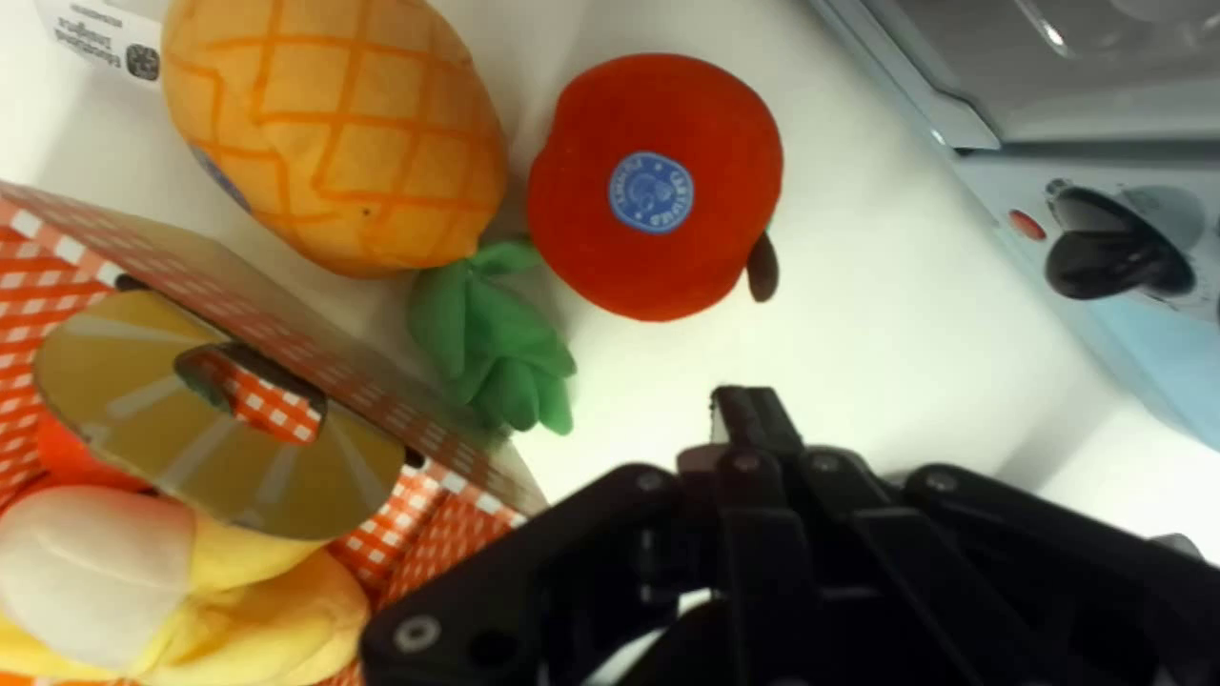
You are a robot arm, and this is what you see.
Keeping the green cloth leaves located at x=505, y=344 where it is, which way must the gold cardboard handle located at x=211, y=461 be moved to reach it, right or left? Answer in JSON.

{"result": "right"}

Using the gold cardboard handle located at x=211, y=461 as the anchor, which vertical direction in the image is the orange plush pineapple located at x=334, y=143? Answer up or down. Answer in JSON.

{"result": "up"}

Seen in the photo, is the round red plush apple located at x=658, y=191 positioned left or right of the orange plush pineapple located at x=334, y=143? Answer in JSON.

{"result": "right"}

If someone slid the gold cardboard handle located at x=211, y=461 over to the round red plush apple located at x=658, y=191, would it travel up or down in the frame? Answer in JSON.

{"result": "up"}

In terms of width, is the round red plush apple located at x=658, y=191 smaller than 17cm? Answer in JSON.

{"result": true}

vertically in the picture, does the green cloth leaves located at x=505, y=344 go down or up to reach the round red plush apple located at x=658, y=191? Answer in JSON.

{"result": "up"}

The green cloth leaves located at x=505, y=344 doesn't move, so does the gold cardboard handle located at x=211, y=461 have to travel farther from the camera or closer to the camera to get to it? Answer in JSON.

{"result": "farther"}

